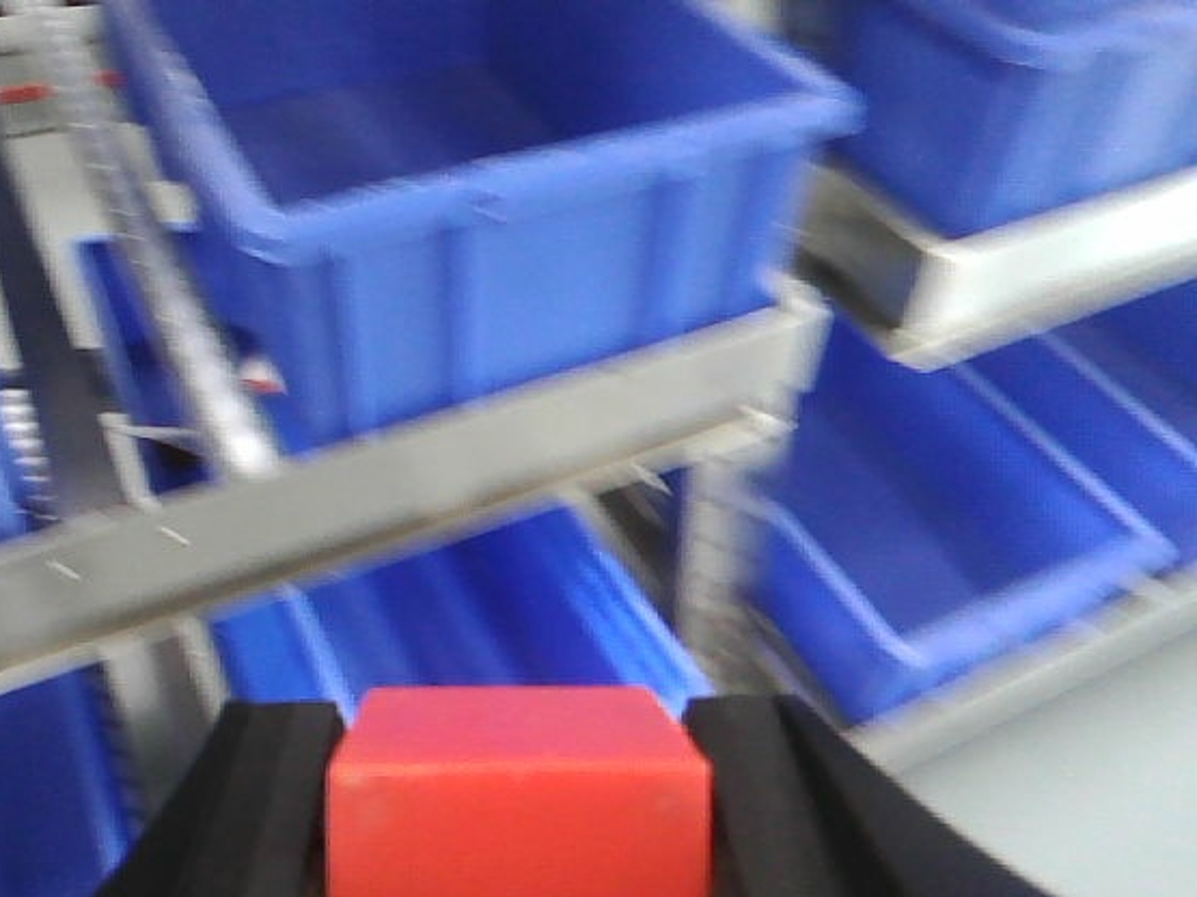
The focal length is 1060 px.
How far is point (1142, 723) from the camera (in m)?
1.44
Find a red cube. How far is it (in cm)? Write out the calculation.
Location: (518, 829)
Opposite edges: (328, 861), (708, 861)
Apparent size = 708 - 328 = 380 px
Real size: about 3.4 cm
Distance = focal length * real size / apparent size = 1060 * 3.4 / 380 = 9.5 cm
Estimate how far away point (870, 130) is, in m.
0.86
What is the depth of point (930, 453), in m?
1.35
